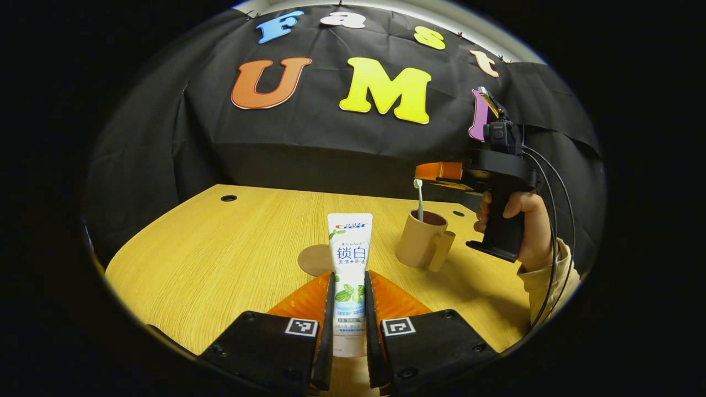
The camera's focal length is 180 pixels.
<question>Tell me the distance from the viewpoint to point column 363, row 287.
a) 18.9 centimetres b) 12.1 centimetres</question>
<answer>b) 12.1 centimetres</answer>
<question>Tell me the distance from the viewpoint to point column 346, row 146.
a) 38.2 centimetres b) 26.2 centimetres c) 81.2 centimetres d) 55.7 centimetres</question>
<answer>d) 55.7 centimetres</answer>
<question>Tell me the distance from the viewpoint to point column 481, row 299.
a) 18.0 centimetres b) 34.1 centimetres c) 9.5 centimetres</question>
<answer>a) 18.0 centimetres</answer>
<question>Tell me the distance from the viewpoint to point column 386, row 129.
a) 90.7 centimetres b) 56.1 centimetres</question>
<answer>b) 56.1 centimetres</answer>
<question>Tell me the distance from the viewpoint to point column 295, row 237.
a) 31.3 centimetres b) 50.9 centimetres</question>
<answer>a) 31.3 centimetres</answer>
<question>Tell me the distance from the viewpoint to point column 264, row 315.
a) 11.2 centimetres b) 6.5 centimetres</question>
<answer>b) 6.5 centimetres</answer>
